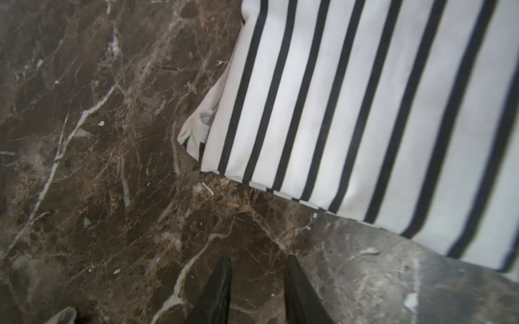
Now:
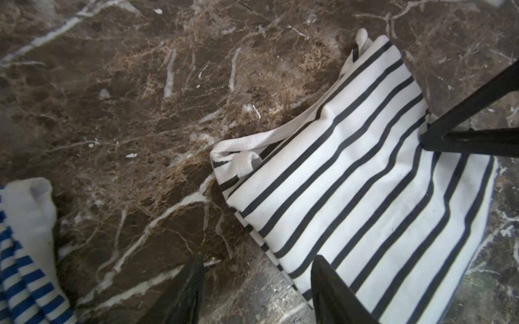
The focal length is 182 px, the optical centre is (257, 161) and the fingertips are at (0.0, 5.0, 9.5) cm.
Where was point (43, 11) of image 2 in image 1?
[38, 169]
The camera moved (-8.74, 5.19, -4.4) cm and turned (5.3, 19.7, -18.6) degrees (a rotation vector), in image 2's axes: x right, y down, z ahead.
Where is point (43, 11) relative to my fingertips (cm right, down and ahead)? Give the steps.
In image 1: (38, 169)
Lens distortion: small
With the camera's turn undone = (38, 169) rotated by (-5.3, -19.7, 18.6) degrees = (-215, 56)
Disparity in x = -215 - 43 = -258 px
Pixels from centre = -215 - 257 = -472 px
Depth = (focal length × move right - pixels from centre × move ahead) / disparity = (182 × (-8.74) - (-472) × (-4.4)) / (-258) = (-1590.68 - 2076.8) / (-258) = -3667.48 / (-258) = 14.2 cm
Right of the camera ≈ -16.7 cm
Down from the camera ≈ -11.0 cm
Offset = (right, down, depth) - fingertips = (-16.7, -11.0, 14.2) - (0.0, 5.0, 9.5) = (-16.7, -16.0, 4.7) cm
If I closed now, would that point be between the fingertips? no
